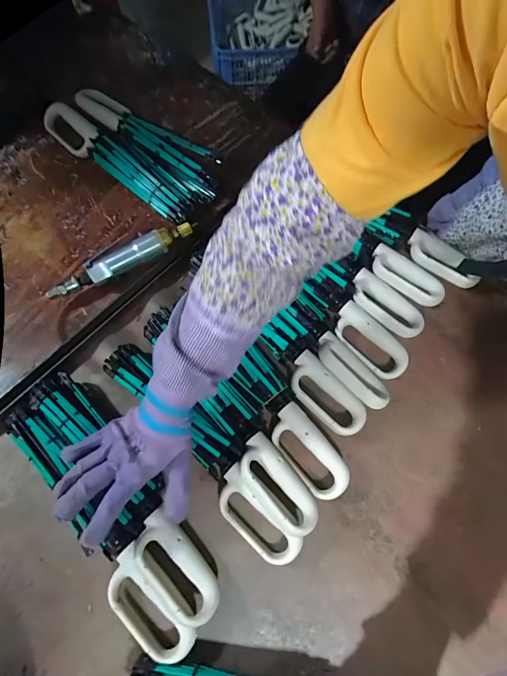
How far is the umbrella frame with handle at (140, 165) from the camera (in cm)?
63.0
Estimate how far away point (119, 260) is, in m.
0.541
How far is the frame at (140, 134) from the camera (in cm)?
63.0
